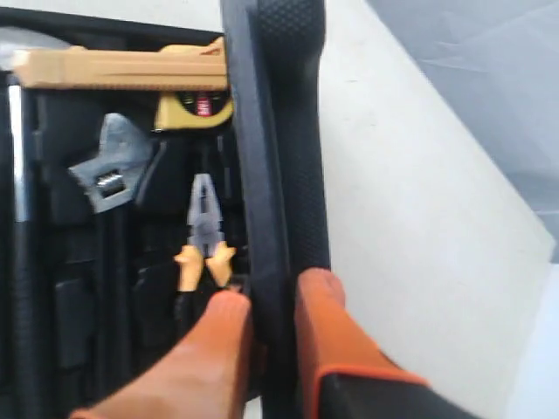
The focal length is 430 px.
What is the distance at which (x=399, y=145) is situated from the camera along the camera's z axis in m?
0.428

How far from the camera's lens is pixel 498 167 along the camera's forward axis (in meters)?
0.542

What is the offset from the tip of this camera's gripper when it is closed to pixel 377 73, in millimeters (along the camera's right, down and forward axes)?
(96, -145, 295)

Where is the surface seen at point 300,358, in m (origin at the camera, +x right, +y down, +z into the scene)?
(0.005, 0.042, 0.108)

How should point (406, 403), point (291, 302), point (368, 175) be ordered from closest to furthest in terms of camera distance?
point (406, 403) → point (291, 302) → point (368, 175)

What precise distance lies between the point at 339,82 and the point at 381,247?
0.159m

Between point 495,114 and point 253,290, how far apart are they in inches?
20.54

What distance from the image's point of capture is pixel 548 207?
579mm

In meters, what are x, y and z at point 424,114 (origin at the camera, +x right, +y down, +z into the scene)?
(0.151, -0.079, 0.447)

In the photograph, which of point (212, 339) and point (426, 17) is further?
point (426, 17)

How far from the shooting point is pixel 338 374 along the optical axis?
2.82 inches

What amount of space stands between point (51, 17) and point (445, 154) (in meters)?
0.381

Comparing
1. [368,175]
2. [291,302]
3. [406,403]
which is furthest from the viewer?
[368,175]

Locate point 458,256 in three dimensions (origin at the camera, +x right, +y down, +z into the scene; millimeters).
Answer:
(193, 70, 465)

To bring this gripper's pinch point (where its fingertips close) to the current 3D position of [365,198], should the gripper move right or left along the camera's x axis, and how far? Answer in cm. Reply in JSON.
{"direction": "right", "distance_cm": 8.2}

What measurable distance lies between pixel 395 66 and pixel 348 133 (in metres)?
0.092

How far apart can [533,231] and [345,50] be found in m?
0.340

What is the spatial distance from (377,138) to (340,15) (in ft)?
0.387

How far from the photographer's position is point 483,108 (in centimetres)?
53.7

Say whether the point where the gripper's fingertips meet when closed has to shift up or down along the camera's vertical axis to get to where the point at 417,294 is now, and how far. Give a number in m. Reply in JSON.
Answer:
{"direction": "down", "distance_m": 0.072}

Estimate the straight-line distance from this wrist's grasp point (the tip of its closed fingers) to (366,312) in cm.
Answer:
30.2

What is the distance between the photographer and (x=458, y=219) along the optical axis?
1.533 feet

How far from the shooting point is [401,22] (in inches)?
17.66

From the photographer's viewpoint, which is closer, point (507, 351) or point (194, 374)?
point (194, 374)

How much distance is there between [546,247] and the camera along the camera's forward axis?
54.9 cm

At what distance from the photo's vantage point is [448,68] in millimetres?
499

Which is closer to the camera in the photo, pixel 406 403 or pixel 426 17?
pixel 406 403
